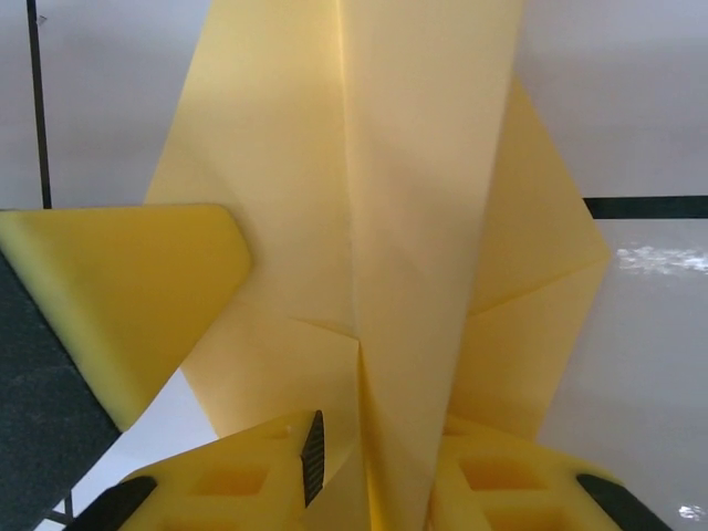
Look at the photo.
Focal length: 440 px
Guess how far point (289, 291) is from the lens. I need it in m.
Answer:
About 0.102 meters.
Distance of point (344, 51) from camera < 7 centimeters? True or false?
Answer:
false
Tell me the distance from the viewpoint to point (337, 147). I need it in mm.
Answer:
The camera is 97 millimeters from point (337, 147).
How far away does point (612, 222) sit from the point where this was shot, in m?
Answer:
I'd say 0.080 meters.
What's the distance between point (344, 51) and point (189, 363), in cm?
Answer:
Around 8.6 centimeters.
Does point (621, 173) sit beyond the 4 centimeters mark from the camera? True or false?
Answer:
true
